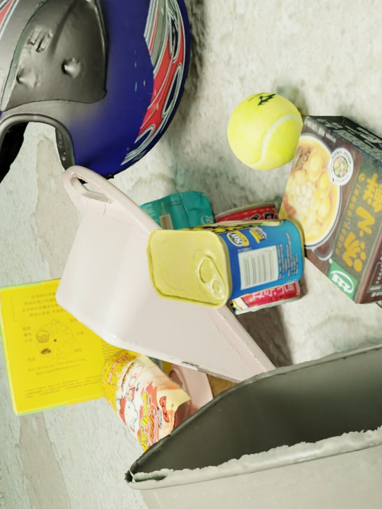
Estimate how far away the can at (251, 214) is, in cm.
60.2
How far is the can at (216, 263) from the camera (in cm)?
51.3
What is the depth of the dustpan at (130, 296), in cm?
65.7
